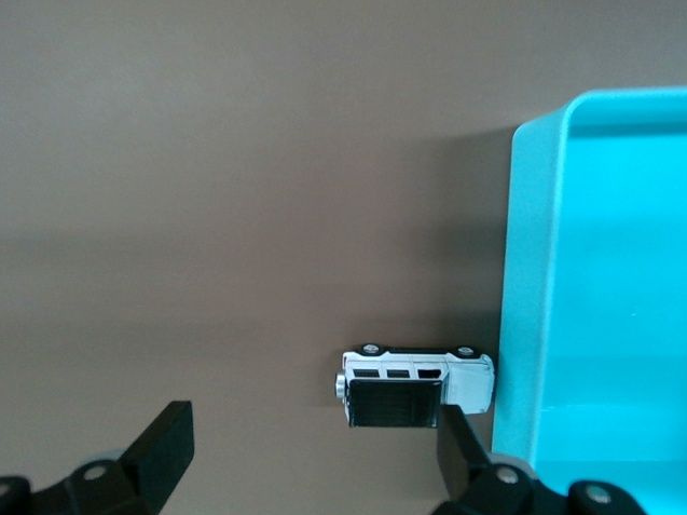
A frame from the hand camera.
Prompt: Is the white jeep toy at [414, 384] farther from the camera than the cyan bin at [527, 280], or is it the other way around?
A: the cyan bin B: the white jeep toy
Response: B

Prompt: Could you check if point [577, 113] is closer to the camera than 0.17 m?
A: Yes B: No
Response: B

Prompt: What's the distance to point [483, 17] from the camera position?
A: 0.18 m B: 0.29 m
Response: B

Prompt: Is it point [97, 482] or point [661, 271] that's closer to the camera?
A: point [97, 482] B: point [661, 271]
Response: A

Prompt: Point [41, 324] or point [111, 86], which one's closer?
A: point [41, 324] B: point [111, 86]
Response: B

